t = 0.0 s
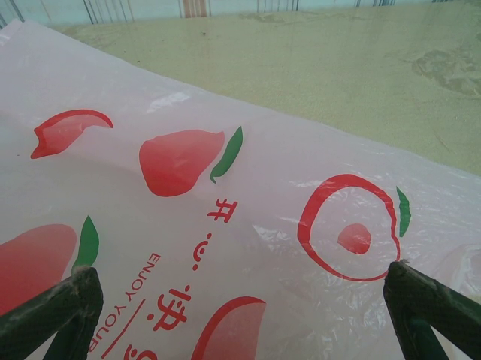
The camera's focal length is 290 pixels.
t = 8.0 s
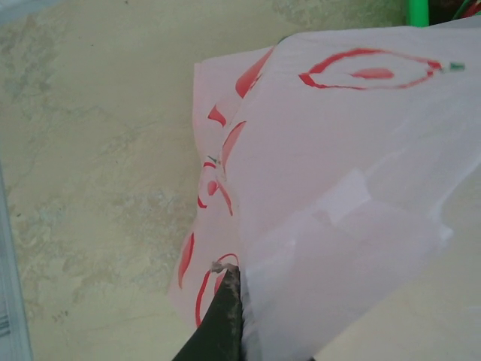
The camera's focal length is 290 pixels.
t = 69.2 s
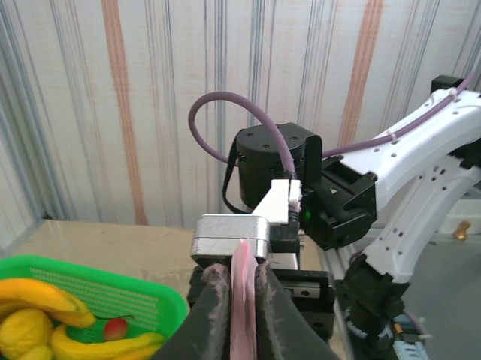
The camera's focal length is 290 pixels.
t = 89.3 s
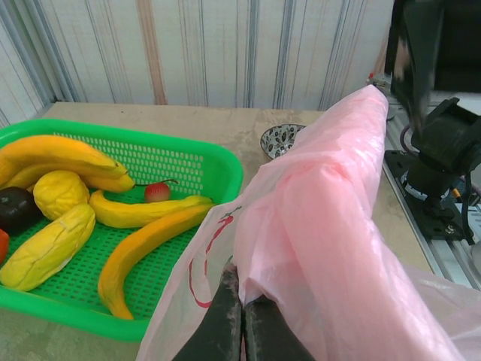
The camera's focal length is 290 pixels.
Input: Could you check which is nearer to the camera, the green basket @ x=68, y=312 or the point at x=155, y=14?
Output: the green basket @ x=68, y=312
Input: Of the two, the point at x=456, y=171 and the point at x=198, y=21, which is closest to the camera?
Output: the point at x=456, y=171
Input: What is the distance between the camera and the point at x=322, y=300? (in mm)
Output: 78 millimeters
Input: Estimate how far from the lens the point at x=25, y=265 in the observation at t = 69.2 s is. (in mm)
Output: 511 millimeters
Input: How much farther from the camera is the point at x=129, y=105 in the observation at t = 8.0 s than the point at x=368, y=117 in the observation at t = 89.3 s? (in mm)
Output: 300 millimeters
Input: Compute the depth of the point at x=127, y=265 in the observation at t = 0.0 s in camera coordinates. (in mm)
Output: 166 millimeters
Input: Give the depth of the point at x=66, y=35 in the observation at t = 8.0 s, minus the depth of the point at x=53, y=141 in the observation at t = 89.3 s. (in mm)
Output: 65 millimeters
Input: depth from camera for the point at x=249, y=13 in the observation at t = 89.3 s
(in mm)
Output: 601 millimeters
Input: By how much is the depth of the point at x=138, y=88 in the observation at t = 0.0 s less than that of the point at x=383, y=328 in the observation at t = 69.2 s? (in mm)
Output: 265 millimeters
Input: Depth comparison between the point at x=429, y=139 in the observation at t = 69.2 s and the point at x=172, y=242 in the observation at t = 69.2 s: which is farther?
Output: the point at x=172, y=242 in the observation at t = 69.2 s
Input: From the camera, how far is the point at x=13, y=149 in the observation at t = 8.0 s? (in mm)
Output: 428 millimeters
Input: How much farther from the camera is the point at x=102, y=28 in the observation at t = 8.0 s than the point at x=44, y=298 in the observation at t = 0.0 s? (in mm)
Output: 369 millimeters
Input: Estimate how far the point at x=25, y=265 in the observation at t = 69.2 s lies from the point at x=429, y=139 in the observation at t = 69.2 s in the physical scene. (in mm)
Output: 647 millimeters
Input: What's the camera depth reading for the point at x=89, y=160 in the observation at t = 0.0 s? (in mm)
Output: 215 millimeters
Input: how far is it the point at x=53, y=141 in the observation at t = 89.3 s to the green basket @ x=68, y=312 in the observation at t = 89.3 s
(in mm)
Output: 235 millimeters
